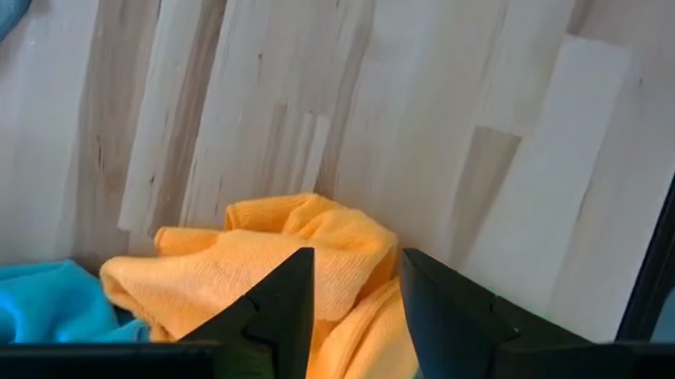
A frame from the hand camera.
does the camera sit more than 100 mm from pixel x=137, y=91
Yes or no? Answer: yes
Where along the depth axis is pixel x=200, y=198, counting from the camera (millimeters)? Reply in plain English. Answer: Looks like 263 mm.
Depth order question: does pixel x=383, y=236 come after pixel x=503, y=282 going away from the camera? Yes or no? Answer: no
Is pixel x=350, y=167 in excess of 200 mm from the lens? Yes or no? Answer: yes
